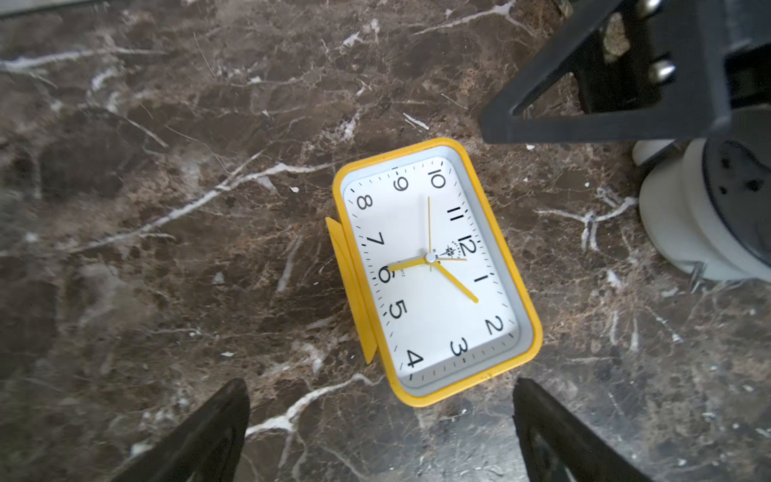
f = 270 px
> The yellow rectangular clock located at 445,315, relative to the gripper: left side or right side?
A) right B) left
A)
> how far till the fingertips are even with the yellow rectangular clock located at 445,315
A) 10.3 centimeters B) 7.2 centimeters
B)
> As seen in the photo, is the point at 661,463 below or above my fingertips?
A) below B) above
A)
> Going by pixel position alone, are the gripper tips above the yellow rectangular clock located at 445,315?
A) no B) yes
A)
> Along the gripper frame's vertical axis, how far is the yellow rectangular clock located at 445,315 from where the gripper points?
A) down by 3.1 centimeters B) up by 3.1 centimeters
A)
